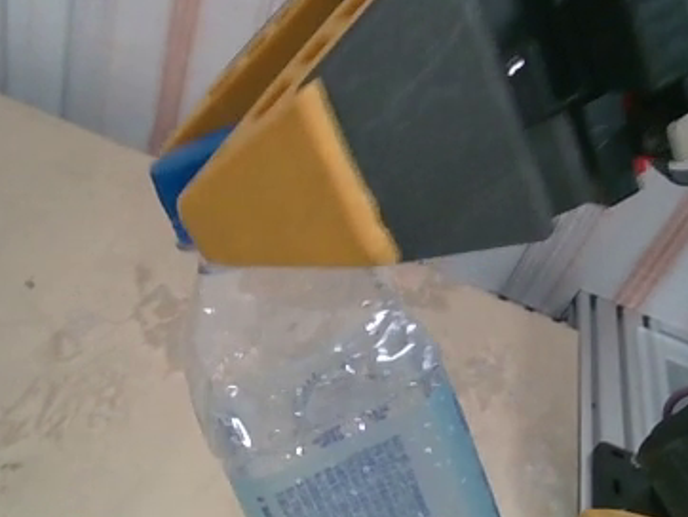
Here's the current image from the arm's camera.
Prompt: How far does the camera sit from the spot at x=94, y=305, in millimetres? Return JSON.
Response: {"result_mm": 568}

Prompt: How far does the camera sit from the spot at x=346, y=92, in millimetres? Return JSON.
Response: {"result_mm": 125}

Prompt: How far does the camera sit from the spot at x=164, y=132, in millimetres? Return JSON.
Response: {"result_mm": 804}

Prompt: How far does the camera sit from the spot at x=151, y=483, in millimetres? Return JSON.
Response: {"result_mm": 467}

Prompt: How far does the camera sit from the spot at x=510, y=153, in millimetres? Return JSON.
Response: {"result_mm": 134}

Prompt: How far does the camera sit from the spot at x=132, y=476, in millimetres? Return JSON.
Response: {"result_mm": 467}

